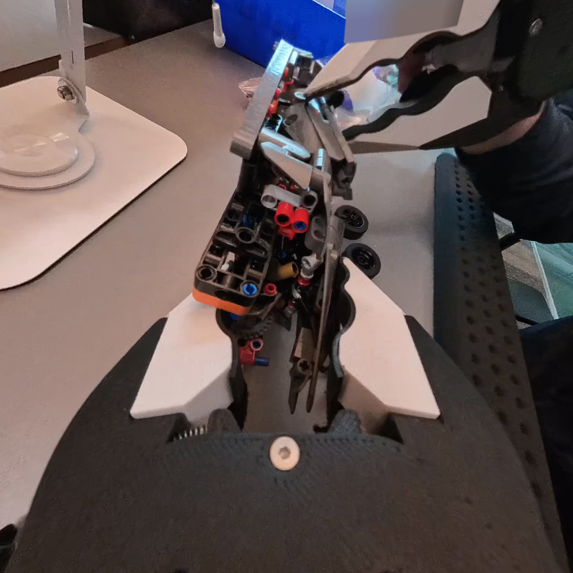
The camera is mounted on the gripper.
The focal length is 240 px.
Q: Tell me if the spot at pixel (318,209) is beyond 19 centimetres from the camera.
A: No
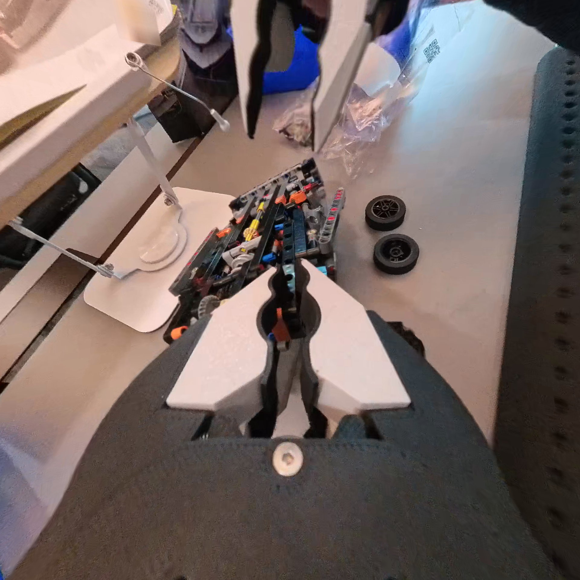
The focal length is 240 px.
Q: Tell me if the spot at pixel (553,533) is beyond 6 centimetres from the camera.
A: Yes
